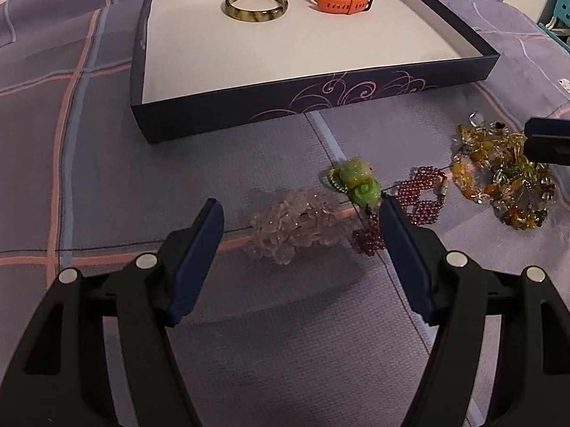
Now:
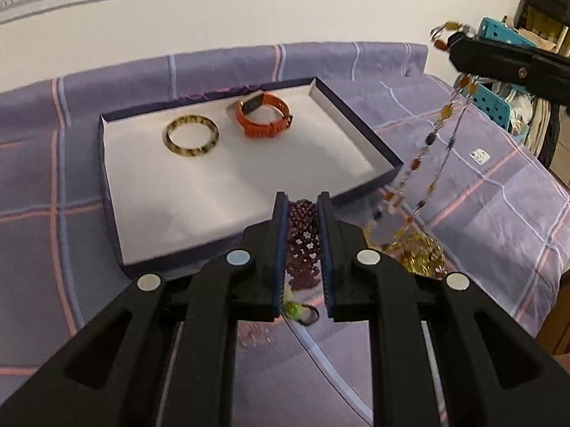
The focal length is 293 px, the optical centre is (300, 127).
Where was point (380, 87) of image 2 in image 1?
[463, 0]
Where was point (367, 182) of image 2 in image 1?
[463, 61]
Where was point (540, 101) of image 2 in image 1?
out of view
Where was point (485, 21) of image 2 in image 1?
out of view
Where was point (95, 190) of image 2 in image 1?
[130, 53]
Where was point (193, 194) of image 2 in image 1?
[249, 54]
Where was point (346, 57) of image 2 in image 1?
out of view
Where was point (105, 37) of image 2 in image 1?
out of view
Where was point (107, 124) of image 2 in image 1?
out of view
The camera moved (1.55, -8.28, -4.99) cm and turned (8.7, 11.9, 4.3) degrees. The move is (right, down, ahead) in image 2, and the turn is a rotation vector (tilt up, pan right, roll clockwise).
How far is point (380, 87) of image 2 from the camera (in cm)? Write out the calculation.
Same point in image 1: (463, 0)
Lens distortion: too large to triangulate
Estimated depth ~ 49.4 cm
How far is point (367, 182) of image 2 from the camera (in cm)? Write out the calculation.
Same point in image 1: (463, 61)
Lens distortion: too large to triangulate
Estimated depth ~ 28.4 cm
